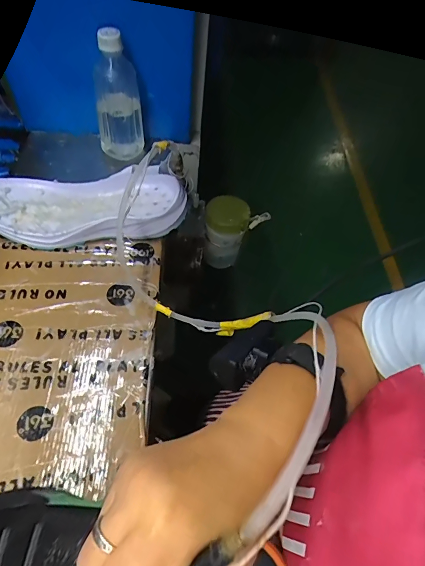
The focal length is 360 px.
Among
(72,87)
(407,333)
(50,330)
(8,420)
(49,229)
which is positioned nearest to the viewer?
(407,333)

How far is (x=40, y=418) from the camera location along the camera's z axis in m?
0.37

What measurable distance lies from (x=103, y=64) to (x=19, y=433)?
1.532 ft

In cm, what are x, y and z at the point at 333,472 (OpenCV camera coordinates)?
(8.0, 12.5, 23.9)

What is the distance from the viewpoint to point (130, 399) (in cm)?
38.7

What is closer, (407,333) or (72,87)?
(407,333)

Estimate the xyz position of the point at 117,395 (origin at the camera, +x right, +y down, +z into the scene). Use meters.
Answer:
(-0.102, 0.120, 0.387)

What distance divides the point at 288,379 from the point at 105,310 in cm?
26.5

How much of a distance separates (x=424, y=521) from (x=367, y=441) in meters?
0.06

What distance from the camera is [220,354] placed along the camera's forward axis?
0.31 m

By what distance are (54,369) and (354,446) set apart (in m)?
0.31

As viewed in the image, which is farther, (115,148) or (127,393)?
(115,148)

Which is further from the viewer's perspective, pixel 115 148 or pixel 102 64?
pixel 115 148

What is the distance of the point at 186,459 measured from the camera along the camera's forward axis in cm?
18.3

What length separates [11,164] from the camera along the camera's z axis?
612mm

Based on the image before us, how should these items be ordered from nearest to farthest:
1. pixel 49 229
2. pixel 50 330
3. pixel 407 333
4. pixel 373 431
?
pixel 373 431 → pixel 407 333 → pixel 50 330 → pixel 49 229

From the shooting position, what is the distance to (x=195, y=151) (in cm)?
66.6

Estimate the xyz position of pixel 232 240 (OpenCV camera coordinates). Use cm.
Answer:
(3.5, -7.4, 63.5)

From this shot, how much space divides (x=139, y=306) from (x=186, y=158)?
0.34m

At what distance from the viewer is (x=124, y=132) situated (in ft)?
1.81

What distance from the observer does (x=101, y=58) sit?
486 millimetres

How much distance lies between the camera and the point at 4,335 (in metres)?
0.41

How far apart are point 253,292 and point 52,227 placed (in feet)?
4.29
